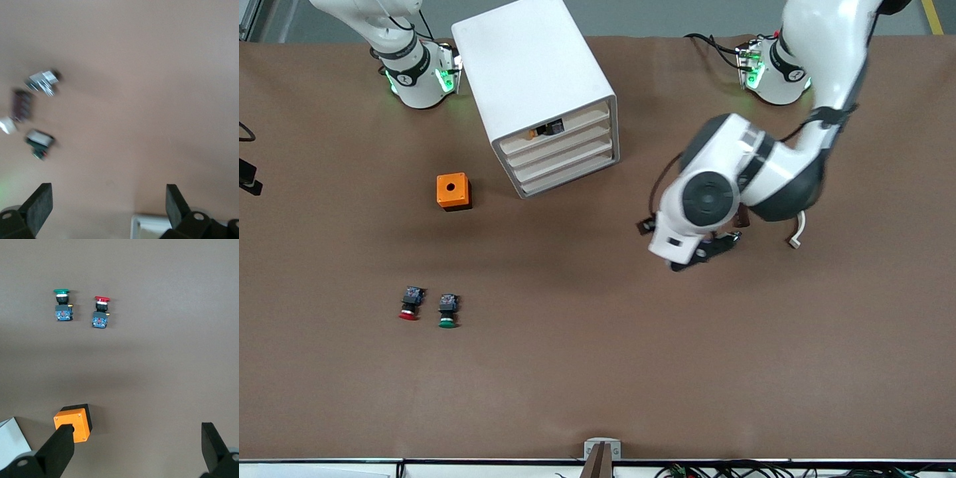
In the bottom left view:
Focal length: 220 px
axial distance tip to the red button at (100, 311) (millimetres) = 406
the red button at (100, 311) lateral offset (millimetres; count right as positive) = -117
